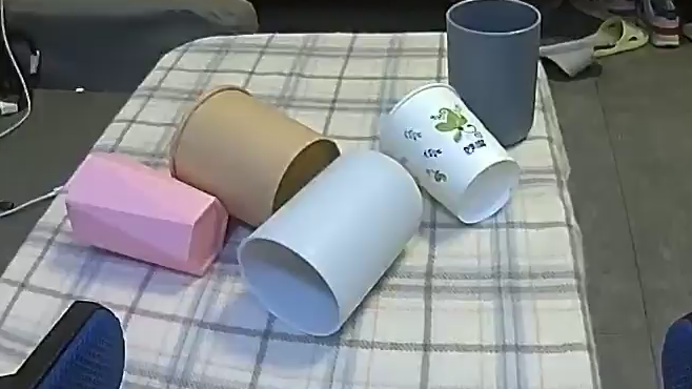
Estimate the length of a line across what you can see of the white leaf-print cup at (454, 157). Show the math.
Real size ≈ 10.2 cm
Edges: (397, 101), (503, 206)
Size in the image = √((503 − 397)² + (206 − 101)²) = 149 px
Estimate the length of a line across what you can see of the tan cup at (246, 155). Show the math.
Real size ≈ 7.0 cm
Edges: (216, 197), (280, 111)
Size in the image = √((280 − 216)² + (197 − 111)²) = 107 px
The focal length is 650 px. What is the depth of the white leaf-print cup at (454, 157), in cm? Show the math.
Distance = focal length × real size / size in the image = 650 × 10.2 / 149 = 44.5 cm
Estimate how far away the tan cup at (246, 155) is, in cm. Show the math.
Distance = focal length × real size / size in the image = 650 × 7.0 / 107 = 42.5 cm
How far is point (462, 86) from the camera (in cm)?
48.4
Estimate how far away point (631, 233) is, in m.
1.13
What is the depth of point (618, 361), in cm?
90.3
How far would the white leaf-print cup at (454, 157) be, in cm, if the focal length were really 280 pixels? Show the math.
Distance = focal length × real size / size in the image = 280 × 10.2 / 149 = 19.2 cm
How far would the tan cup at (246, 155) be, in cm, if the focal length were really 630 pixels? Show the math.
Distance = focal length × real size / size in the image = 630 × 7.0 / 107 = 41.2 cm
